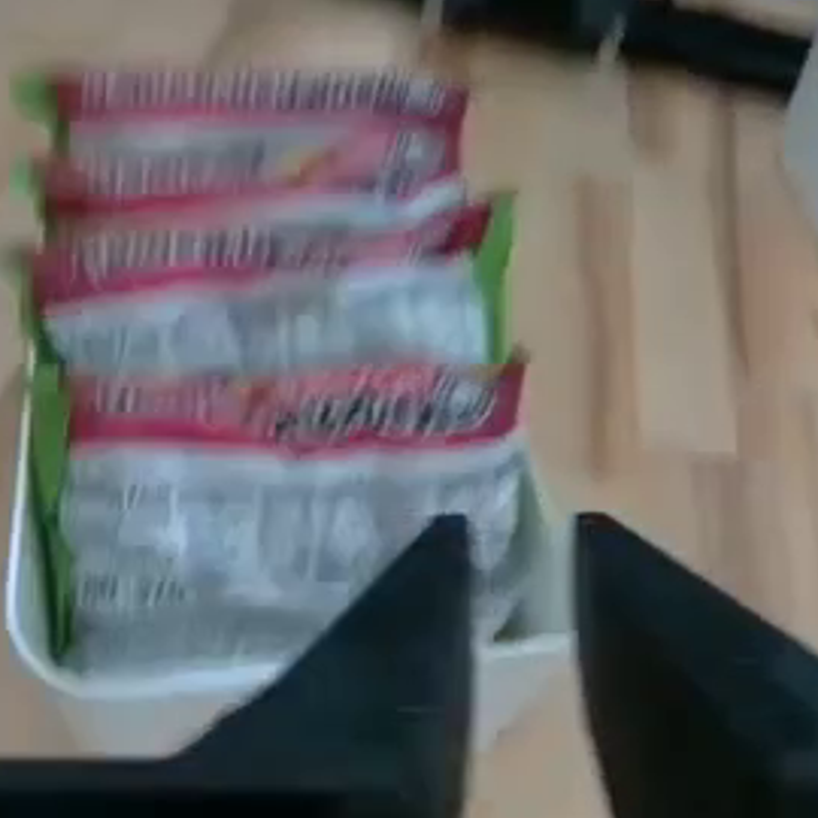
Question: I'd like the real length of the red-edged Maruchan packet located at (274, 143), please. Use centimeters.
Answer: 11.9 cm

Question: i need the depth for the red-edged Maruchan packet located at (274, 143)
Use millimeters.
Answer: 294 mm

